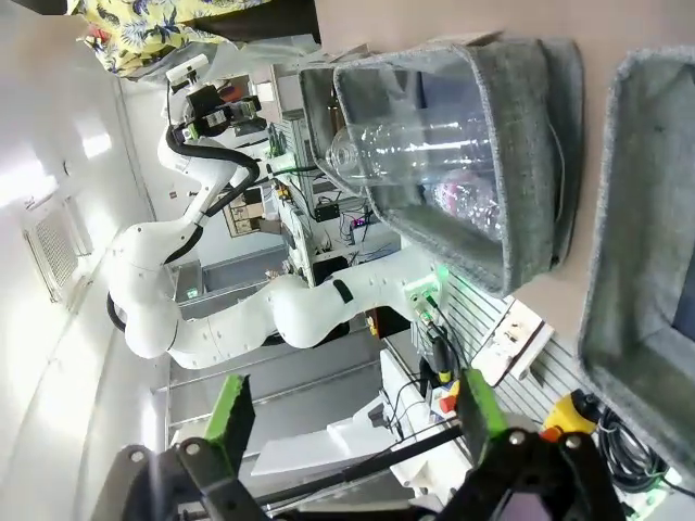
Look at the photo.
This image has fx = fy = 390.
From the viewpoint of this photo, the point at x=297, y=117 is 83 inches away.
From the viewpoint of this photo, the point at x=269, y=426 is 132 inches away.
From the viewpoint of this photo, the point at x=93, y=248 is 115 inches away.
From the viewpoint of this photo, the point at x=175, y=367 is 153 inches away.
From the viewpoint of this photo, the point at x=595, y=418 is 19 inches away.
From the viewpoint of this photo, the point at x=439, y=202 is 19 inches away.
